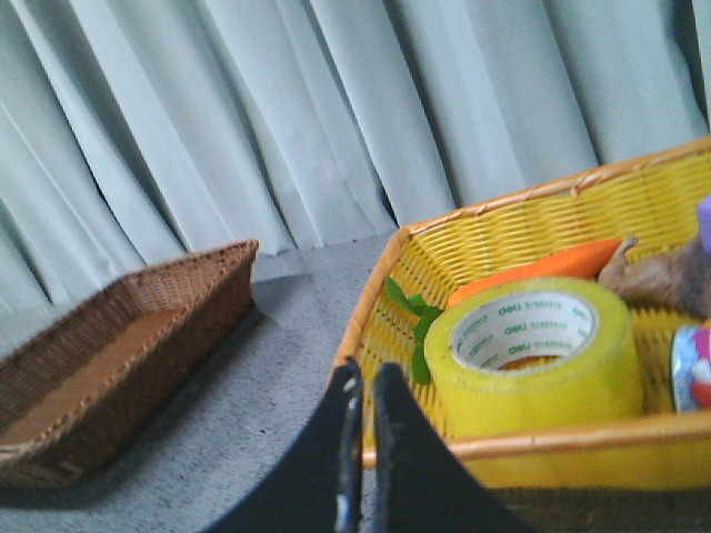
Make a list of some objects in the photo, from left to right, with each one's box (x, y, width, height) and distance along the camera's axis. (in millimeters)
brown basket: [0, 240, 258, 246]; 565 mm
gray curtain: [0, 0, 711, 353]; 761 mm
yellow basket: [336, 137, 375, 353]; 411 mm
yellow tape roll: [424, 276, 219, 160]; 356 mm
orange carrot: [447, 239, 175, 69]; 387 mm

